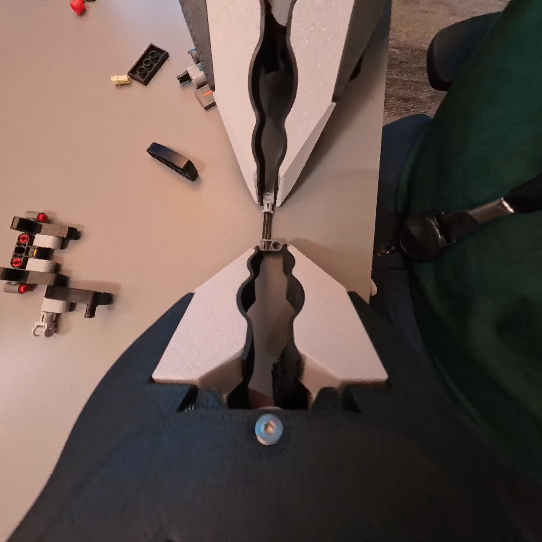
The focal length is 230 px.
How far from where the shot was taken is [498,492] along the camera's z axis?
17.6 cm

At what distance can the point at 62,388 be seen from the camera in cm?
14.3

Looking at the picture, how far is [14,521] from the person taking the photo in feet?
0.434

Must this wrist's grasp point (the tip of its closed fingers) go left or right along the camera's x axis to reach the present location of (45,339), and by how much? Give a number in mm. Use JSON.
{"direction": "left", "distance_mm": 147}

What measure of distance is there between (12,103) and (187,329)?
0.245 metres

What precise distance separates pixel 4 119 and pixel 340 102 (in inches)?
9.99

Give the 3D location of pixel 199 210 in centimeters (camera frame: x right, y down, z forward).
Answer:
(-5.0, -4.3, 16.1)

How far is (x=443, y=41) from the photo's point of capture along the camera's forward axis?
0.806ft

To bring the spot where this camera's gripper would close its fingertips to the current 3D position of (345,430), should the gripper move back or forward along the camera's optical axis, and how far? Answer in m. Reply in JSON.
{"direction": "back", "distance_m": 0.103}

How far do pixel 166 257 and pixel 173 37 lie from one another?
180mm

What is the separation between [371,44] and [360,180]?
4.59 inches

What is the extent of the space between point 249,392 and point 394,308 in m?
0.144

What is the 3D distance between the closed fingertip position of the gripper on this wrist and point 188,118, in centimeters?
11.9

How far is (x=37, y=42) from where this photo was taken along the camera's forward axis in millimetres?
182

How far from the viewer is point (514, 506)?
0.176m

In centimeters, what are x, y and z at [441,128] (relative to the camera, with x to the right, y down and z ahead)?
(12.2, -10.2, 16.3)

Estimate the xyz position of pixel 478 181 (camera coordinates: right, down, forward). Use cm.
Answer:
(11.4, -4.9, 12.5)

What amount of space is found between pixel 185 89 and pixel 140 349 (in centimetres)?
19.6

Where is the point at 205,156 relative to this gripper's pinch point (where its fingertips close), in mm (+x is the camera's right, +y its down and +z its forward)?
(-48, -68, 15)

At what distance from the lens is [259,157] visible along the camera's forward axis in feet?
0.449

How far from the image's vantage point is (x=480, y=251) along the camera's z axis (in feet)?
0.398

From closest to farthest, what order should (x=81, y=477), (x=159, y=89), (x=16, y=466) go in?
(x=81, y=477) → (x=16, y=466) → (x=159, y=89)

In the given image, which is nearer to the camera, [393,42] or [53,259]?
[53,259]

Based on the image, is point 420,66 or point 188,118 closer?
point 188,118

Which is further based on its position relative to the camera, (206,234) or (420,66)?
(420,66)

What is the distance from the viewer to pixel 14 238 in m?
0.158

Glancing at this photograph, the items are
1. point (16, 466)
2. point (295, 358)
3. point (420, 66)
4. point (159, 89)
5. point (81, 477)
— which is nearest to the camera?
point (81, 477)
